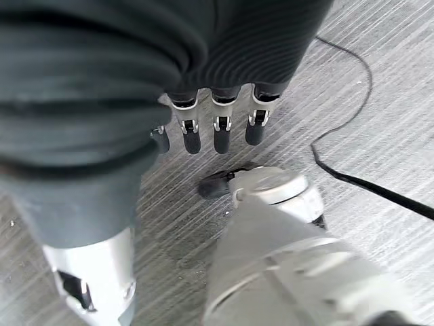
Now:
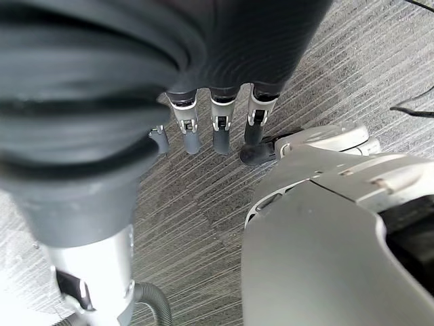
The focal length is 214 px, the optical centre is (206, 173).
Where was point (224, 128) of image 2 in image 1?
on the gripper
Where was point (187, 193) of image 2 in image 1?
[148, 233]
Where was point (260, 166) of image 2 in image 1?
[218, 199]
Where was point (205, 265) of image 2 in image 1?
[173, 309]
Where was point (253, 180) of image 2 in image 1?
[213, 213]
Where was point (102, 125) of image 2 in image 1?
on the gripper
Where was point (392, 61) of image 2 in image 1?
[319, 101]
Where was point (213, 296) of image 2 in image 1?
out of view
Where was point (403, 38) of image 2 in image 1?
[325, 82]
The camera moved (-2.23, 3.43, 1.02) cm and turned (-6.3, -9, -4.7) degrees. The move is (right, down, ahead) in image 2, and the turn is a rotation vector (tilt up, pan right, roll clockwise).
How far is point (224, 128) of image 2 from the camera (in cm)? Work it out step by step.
Same point in image 1: it moves with the camera, so can't triangulate
Estimated depth: about 21.7 cm
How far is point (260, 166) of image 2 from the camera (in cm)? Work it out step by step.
Same point in image 1: (218, 199)
Lens distortion: small
With the camera's turn undone = (218, 199) rotated by (6.3, 9, 4.7) degrees = (251, 178)
Shift in y = 178 - 166 = 12 px
Pixels from centre = 178 - 173 = 5 px
Depth = (focal length * move down - pixels from centre * move ahead) / shift = (214 * 3.43 - 5 * 1.02) / 12 = (734.02 - 5.1) / 12 = 728.92 / 12 = 60.7 cm
